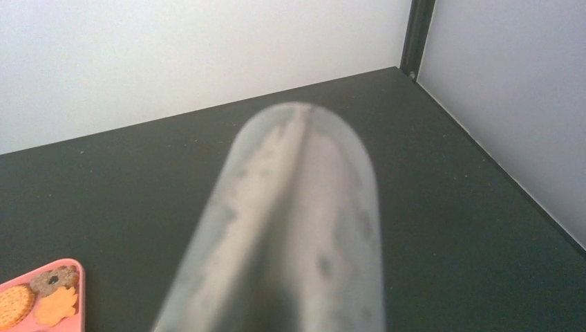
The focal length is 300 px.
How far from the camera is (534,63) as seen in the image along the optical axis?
0.38m

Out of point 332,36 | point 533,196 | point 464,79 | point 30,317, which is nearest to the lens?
point 30,317

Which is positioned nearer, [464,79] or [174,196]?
[174,196]

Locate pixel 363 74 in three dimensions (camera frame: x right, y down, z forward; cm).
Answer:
(14.7, -18.6, 59.9)

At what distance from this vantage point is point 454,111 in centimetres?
54.7

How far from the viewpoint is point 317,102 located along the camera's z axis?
0.55 meters

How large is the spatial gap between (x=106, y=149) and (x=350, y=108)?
0.43 meters

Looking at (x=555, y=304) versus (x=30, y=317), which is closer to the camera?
(x=555, y=304)

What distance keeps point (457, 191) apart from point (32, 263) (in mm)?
556

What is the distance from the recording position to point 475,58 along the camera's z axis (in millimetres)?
469

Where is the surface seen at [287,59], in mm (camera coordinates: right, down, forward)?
(-4, -204, 569)

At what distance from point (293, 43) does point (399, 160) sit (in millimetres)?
288

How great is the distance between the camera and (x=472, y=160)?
421 mm

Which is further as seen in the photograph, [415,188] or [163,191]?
[163,191]

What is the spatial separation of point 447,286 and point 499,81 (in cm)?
31.4

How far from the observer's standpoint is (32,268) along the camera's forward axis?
14.73 inches

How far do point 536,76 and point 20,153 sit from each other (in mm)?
828

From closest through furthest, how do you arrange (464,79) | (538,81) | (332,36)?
(538,81) < (464,79) < (332,36)

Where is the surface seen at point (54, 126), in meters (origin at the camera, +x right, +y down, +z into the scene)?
(-0.437, -0.074, 0.550)

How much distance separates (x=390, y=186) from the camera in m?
0.40

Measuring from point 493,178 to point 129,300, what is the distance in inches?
18.69

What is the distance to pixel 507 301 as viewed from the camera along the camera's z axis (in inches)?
11.59

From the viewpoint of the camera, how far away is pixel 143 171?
1.553ft
